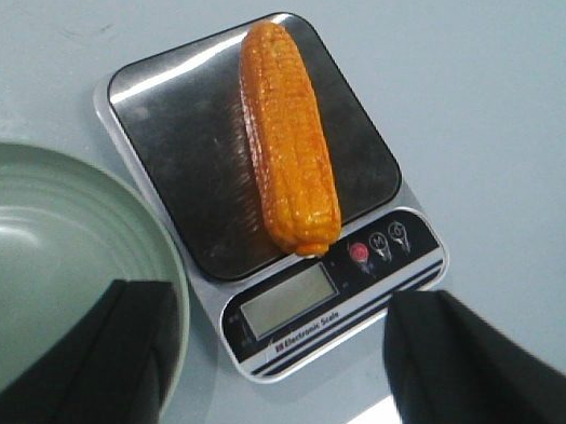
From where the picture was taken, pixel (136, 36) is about 0.35 m away.
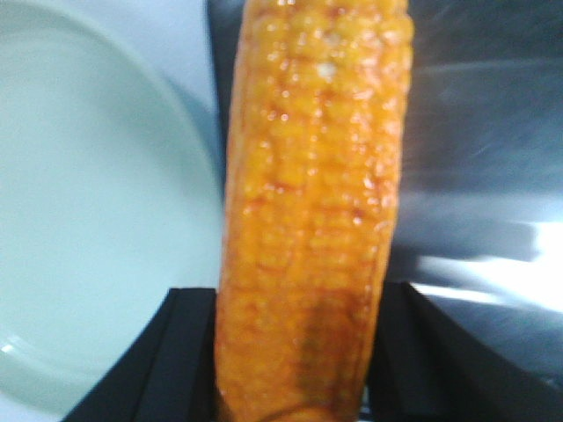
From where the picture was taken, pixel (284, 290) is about 0.08 m away.
